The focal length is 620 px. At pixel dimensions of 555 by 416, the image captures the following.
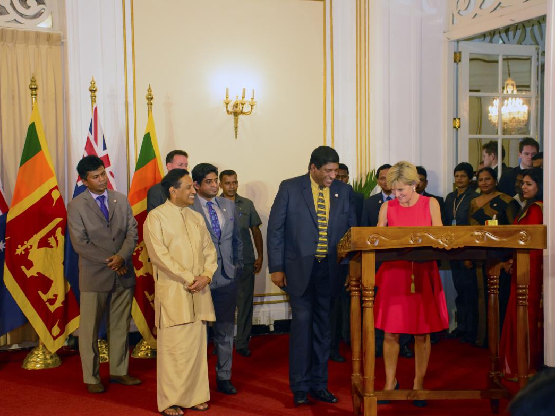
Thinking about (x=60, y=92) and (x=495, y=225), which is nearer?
(x=495, y=225)

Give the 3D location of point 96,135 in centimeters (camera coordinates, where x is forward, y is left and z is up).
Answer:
(539, 156, 63)

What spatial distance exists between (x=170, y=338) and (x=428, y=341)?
1595mm

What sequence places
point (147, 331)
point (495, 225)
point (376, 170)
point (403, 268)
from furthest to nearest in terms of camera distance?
1. point (376, 170)
2. point (147, 331)
3. point (403, 268)
4. point (495, 225)

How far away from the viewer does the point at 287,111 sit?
655 centimetres

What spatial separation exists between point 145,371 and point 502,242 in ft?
10.1

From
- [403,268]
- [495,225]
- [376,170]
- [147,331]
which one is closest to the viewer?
[495,225]

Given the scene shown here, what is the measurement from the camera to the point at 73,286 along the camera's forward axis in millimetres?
5291

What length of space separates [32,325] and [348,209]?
2969mm

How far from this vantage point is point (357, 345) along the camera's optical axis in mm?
3731

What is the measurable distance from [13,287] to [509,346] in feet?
12.8

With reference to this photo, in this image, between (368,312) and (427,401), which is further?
(427,401)

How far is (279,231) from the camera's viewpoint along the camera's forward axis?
4043 millimetres

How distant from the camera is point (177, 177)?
13.0 feet

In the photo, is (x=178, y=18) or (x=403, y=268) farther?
(x=178, y=18)

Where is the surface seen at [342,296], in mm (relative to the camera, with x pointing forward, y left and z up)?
(5731, -599, -811)

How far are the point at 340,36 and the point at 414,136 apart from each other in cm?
134

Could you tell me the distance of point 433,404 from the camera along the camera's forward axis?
13.3 feet

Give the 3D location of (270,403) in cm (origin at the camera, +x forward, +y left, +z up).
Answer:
(412, 5, -129)

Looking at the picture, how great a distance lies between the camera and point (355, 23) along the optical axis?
6.67 meters

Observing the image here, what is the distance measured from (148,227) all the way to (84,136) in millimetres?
2283

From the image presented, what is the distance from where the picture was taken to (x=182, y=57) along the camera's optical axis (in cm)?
616

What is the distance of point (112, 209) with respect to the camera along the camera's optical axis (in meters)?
4.59
